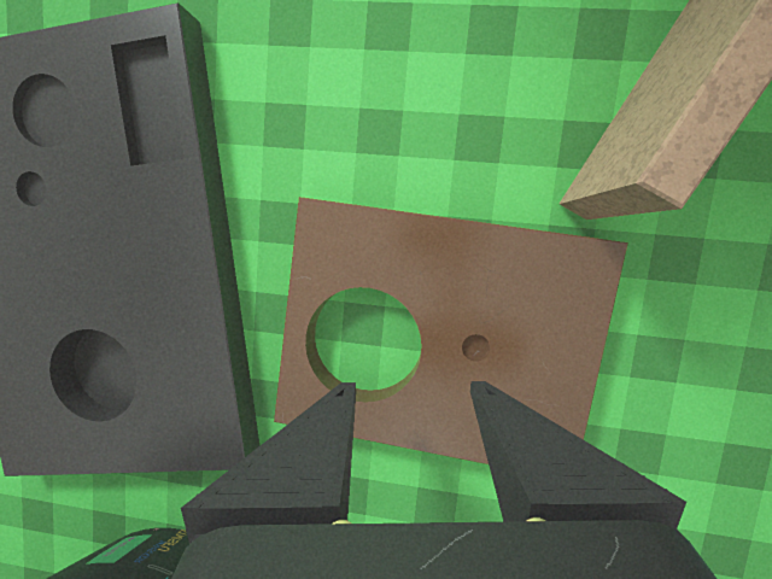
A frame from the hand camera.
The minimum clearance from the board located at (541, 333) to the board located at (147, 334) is 1.4 centimetres.
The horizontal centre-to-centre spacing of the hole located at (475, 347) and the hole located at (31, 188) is 18.7 centimetres.
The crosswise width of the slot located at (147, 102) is 2.2 centimetres.
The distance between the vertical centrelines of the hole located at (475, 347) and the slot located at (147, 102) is 15.4 centimetres.
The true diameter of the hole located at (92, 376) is 4.0 centimetres.
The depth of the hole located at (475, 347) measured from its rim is 0.3 centimetres.
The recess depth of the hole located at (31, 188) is 0.4 centimetres.
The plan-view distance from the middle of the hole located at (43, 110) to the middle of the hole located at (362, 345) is 15.4 centimetres.
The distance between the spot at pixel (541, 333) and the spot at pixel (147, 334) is 15.4 centimetres.
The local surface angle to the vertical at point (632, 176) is 1°.
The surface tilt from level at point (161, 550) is 75°.
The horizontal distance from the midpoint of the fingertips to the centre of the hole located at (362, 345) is 2.2 centimetres.
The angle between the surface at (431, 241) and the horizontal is 0°.
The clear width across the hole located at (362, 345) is 4.5 centimetres.
